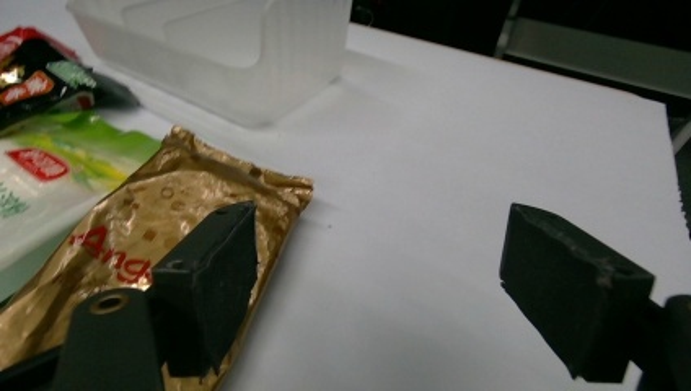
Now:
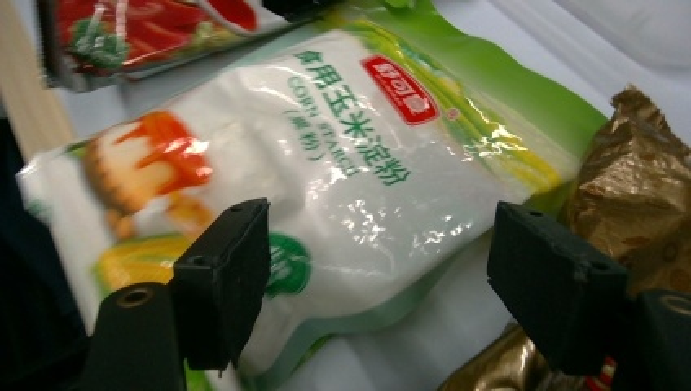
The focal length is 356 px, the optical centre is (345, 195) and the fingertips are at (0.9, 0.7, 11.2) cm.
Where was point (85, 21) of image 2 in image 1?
out of view
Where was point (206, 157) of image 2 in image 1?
out of view
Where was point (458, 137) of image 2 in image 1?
[78, 179]
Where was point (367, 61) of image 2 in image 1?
[14, 151]
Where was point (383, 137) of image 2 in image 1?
[15, 192]
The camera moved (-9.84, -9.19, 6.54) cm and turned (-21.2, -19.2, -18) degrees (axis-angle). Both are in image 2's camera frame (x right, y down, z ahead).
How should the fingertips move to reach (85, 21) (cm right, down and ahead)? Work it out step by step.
Match in image 1: out of view, so can't triangulate
Depth by eye ~ 15.8 cm
Right of the camera ~ -11.7 cm
Down from the camera ~ -7.8 cm
Offset = (right, down, depth) - fingertips = (-11.7, -7.8, 15.8) - (0.9, 0.7, 11.2) = (-12.6, -8.5, 4.6) cm
Between the fingers? no
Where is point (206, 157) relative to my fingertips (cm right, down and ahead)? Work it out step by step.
Match in image 1: out of view, so can't triangulate
Depth by eye ~ 12.7 cm
Right of the camera = (x - centre x) * depth / focal length = (206 - 345) * 12.7 / 356 = -5.0 cm
Down from the camera = (y - centre y) * depth / focal length = (157 - 195) * 12.7 / 356 = -1.4 cm
Offset = (right, down, depth) - fingertips = (-5.0, -1.4, 12.7) - (0.9, 0.7, 11.2) = (-5.9, -2.1, 1.5) cm
Between the fingers? no
